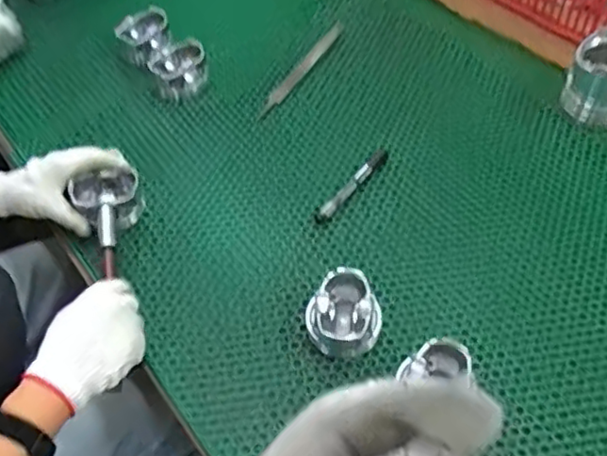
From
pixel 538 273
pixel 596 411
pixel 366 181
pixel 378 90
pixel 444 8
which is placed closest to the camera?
pixel 596 411

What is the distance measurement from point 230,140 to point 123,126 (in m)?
0.152

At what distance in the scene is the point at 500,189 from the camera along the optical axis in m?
0.803

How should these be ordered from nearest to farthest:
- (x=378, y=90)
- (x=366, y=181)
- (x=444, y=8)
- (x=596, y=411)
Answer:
1. (x=596, y=411)
2. (x=366, y=181)
3. (x=378, y=90)
4. (x=444, y=8)

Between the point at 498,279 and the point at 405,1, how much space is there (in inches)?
21.00

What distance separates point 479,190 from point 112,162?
18.11 inches

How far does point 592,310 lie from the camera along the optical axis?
0.695 metres

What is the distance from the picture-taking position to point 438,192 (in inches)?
31.67

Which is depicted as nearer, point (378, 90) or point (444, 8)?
point (378, 90)

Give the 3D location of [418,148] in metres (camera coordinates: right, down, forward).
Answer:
(0.154, -0.107, 0.850)

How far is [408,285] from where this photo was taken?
0.726 meters

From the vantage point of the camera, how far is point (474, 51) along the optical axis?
95.8cm

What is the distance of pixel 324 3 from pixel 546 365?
2.193 ft

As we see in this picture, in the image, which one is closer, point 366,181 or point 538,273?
point 538,273

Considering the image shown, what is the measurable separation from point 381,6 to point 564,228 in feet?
1.599

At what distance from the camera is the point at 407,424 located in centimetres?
16.9

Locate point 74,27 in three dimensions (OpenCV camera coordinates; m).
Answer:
(-0.386, -0.339, 1.070)

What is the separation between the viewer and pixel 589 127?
0.854 meters

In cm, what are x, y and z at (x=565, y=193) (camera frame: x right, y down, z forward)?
(32.8, -4.3, 79.0)

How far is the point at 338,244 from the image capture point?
0.758m

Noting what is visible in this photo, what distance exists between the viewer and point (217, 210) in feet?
2.648

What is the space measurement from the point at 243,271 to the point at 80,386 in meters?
0.222

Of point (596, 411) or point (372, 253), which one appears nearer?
point (596, 411)
